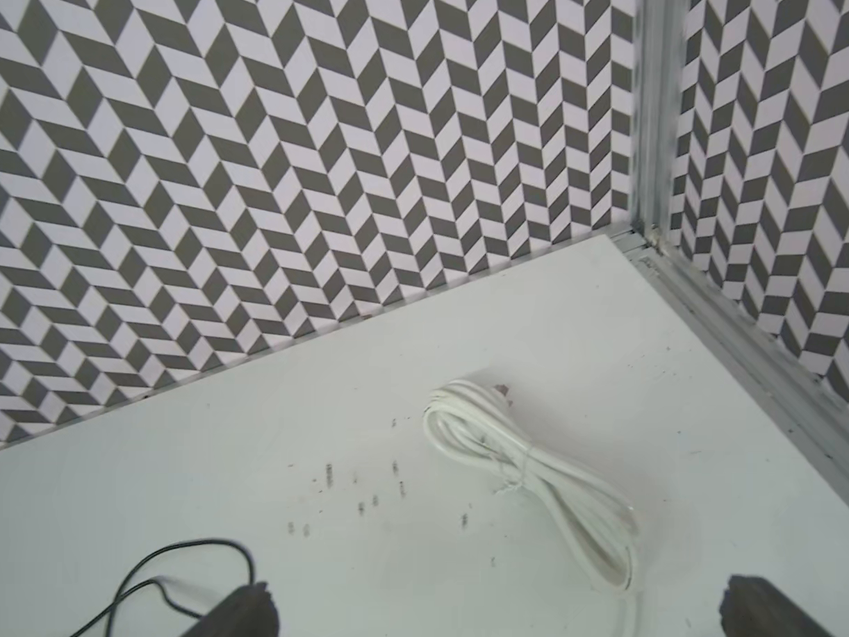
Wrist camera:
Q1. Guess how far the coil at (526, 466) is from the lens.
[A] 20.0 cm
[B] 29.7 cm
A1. B

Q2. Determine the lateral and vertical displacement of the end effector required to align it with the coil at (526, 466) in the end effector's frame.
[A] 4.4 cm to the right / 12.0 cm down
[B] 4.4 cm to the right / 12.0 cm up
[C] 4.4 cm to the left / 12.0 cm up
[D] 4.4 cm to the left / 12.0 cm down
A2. A

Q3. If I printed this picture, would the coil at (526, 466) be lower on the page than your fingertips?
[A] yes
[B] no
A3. B

